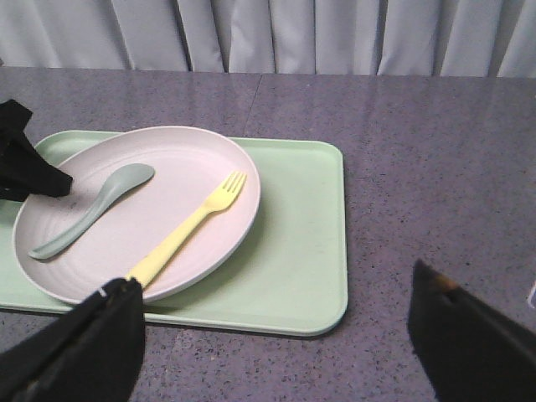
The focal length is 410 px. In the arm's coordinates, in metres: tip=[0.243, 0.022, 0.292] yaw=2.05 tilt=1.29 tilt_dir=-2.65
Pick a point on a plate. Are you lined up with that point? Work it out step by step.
Plate: pixel (190, 158)
Going straight down, the gripper lands: below the image
Offset right in the image ≈ -0.100 m
Offset up in the image ≈ 0.332 m
Image right, in the arm's axes = (cos(yaw), sin(yaw)) = (cos(2.05), sin(2.05)) = (-0.461, 0.887)
Image up, in the arm's axes = (-sin(yaw), cos(yaw)) = (-0.887, -0.461)
Move = offset right × image right + offset up × image up = -0.100 × (-0.461, 0.887) + 0.332 × (-0.887, -0.461) = (-0.248, -0.242) m
Target = tip + move = (0.243, 0.022) + (-0.248, -0.242) = (-0.005, -0.220) m
Distance to move = √((-0.248)² + (-0.242)²) = 0.347 m
Lined up (within 0.02 m)? 0.347 ≥ 0.02, so no
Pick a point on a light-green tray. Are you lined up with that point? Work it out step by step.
Light-green tray: pixel (281, 284)
Going straight down, the gripper lands: below the image
Offset right in the image ≈ -0.002 m
Offset up in the image ≈ 0.159 m
Image right, in the arm's axes = (cos(yaw), sin(yaw)) = (cos(2.05), sin(2.05)) = (-0.461, 0.887)
Image up, in the arm's axes = (-sin(yaw), cos(yaw)) = (-0.887, -0.461)
Move = offset right × image right + offset up × image up = -0.002 × (-0.461, 0.887) + 0.159 × (-0.887, -0.461) = (-0.140, -0.075) m
Target = tip + move = (0.243, 0.022) + (-0.140, -0.075) = (0.103, -0.053) m
Distance to move = √((-0.140)² + (-0.075)²) = 0.159 m
Lined up (within 0.02 m)? 0.159 ≥ 0.02, so no
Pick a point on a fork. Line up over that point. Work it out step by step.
Fork: pixel (226, 193)
Going straight down, the gripper lands: below the image
Offset right in the image ≈ -0.055 m
Offset up in the image ≈ 0.275 m
Image right, in the arm's axes = (cos(yaw), sin(yaw)) = (cos(2.05), sin(2.05)) = (-0.461, 0.887)
Image up, in the arm's axes = (-sin(yaw), cos(yaw)) = (-0.887, -0.461)
Move = offset right × image right + offset up × image up = -0.055 × (-0.461, 0.887) + 0.275 × (-0.887, -0.461) = (-0.219, -0.176) m
Target = tip + move = (0.243, 0.022) + (-0.219, -0.176) = (0.024, -0.154) m
Distance to move = √((-0.219)² + (-0.176)²) = 0.281 m
Lined up already (within 0.02 m)? 0.281 ≥ 0.02, so no
